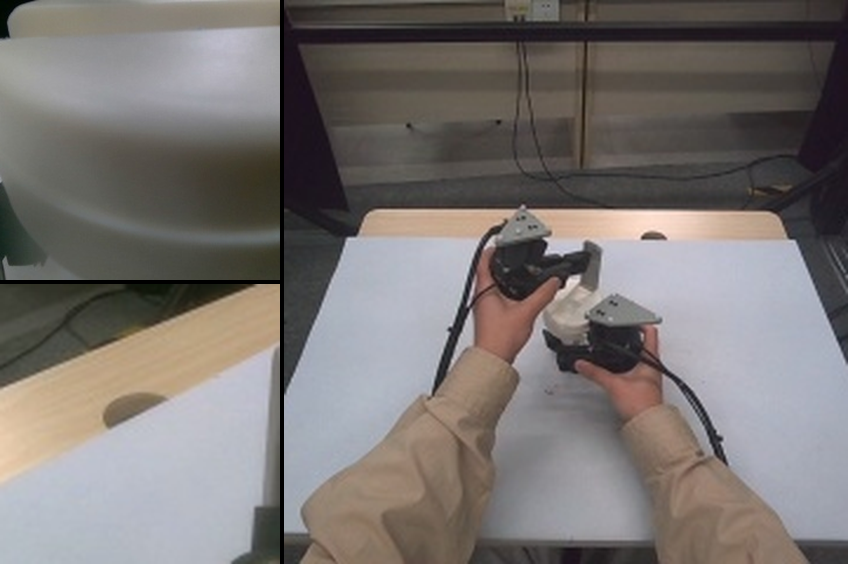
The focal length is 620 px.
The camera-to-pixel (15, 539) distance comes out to 12.5 inches.
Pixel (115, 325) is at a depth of 69.3 inches.
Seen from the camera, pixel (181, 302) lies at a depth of 61.9 inches.
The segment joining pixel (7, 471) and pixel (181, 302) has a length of 48.9 inches.
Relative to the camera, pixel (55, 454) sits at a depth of 15.7 inches.
